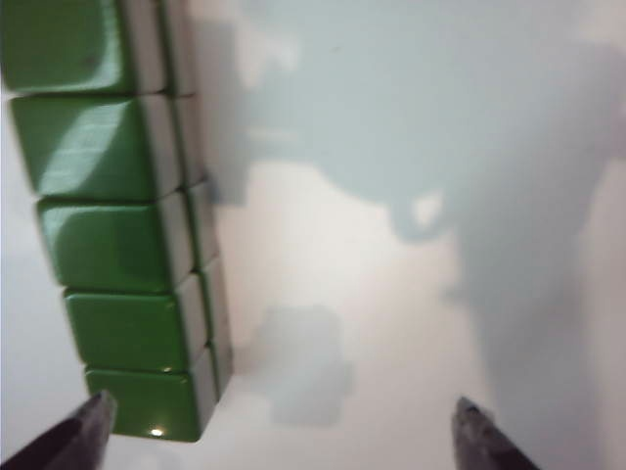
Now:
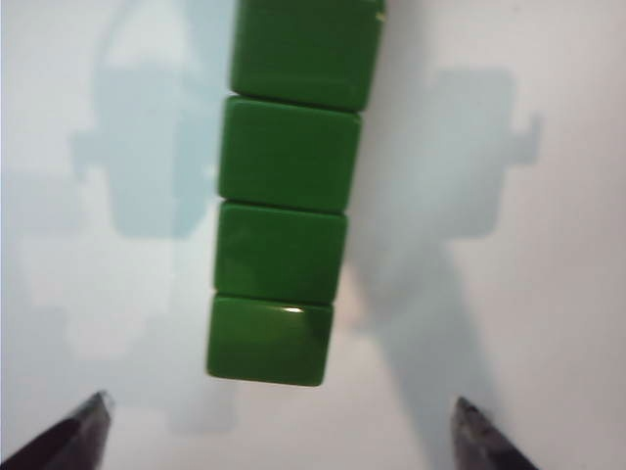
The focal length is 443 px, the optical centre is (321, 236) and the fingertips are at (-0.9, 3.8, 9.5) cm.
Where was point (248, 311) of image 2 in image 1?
[117, 381]
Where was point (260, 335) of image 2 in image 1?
[132, 401]
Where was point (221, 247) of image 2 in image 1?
[77, 328]
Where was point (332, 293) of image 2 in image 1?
[182, 364]
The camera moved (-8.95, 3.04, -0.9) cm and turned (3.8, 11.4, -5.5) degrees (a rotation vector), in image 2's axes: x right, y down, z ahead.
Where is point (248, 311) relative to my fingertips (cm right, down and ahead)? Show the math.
Match in image 1: (117, 381)
Lens distortion: small
With the camera's turn undone = (117, 381) rotated by (-3.8, -11.4, 5.5) degrees = (-27, 407)
Shift in x = -27 - 248 = -275 px
Pixels from centre = -27 - 321 = -348 px
Depth = (focal length × move right - pixels from centre × move ahead) / shift = (443 × (-8.95) - (-348) × (-0.9)) / (-275) = (-3964.85 - 313.2) / (-275) = -4278.05 / (-275) = 15.6 cm
Right of the camera = (x - centre x) × depth / focal length = (248 - 321) × 15.6 / 443 = -2.6 cm
Down from the camera = (y - centre y) × depth / focal length = (311 - 236) × 15.6 / 443 = 2.6 cm
From the fingertips = (right, down, depth) - fingertips = (-2.6, 2.6, 15.6) - (-0.9, 3.8, 9.5) = (-1.7, -1.2, 6.1) cm
If I closed now, would that point be between the fingertips? no
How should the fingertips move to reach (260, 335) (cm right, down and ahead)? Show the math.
Match in image 1: (132, 401)
Lens distortion: small
With the camera's turn undone = (132, 401) rotated by (-3.8, -11.4, 5.5) degrees = (-11, 432)
Shift in x = -11 - 260 = -271 px
Pixels from centre = -11 - 321 = -332 px
Depth = (focal length × move right - pixels from centre × move ahead) / shift = (443 × (-8.95) - (-332) × (-0.9)) / (-271) = (-3964.85 - 298.8) / (-271) = -4263.65 / (-271) = 15.7 cm
Right of the camera = (x - centre x) × depth / focal length = (260 - 321) × 15.7 / 443 = -2.2 cm
Down from the camera = (y - centre y) × depth / focal length = (335 - 236) × 15.7 / 443 = 3.5 cm
From the fingertips = (right, down, depth) - fingertips = (-2.2, 3.5, 15.7) - (-0.9, 3.8, 9.5) = (-1.3, -0.3, 6.2) cm
If I closed now, would that point be between the fingertips? no
